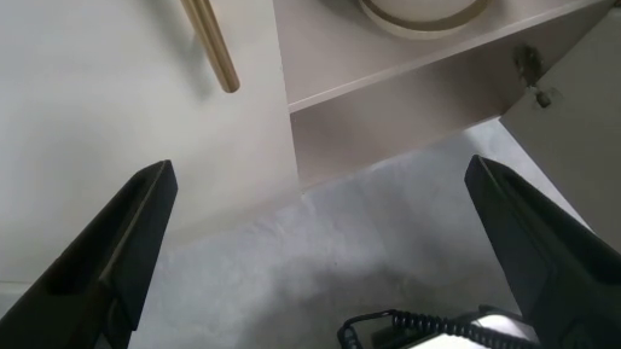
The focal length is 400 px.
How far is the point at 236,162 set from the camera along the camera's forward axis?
0.43 m

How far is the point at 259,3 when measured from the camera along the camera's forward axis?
232mm

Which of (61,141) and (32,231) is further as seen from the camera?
(32,231)

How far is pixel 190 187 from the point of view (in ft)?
1.46

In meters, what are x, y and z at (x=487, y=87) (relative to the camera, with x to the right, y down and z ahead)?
(0.315, -0.154, 0.721)

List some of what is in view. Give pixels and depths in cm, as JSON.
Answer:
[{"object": "wooden handle", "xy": [204, 28], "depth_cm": 18.9}]

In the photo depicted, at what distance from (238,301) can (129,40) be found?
0.61 m

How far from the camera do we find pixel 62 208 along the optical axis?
354 mm

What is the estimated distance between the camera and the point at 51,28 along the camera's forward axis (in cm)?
18.5

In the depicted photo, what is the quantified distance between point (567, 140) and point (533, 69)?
0.390ft

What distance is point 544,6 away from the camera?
42.6 centimetres

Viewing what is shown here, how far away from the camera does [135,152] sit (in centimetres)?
32.2

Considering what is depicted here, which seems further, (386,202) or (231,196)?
(386,202)

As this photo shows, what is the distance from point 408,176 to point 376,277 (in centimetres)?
21.2

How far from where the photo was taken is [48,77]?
0.21m

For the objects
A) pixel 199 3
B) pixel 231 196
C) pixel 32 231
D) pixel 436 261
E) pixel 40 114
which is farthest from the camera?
pixel 436 261

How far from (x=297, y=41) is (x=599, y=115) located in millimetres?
415

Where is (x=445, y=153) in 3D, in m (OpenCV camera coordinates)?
(0.275, -0.041, 0.822)
